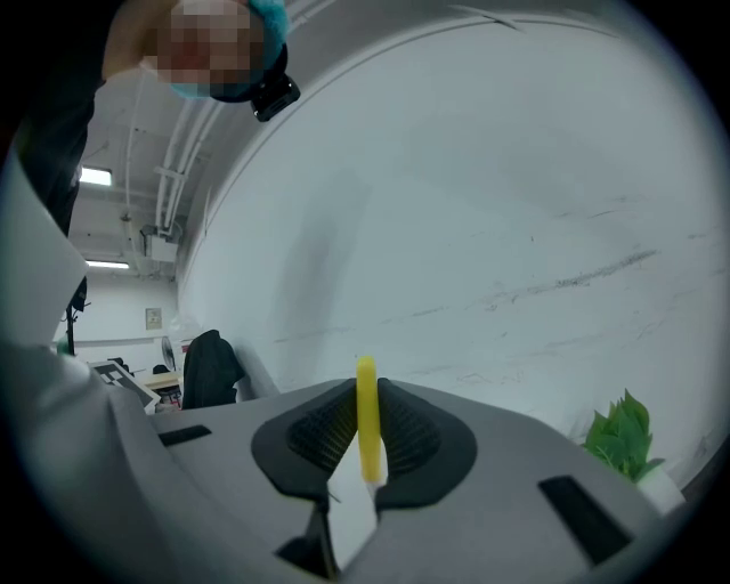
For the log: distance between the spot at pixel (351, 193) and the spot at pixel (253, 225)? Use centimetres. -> 53.7 centimeters.
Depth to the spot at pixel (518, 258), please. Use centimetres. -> 23.5 centimeters.
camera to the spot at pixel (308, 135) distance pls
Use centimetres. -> 52.4 centimeters.
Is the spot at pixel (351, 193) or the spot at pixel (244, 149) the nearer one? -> The spot at pixel (351, 193).
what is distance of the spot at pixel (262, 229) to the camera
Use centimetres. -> 61.4 centimeters.
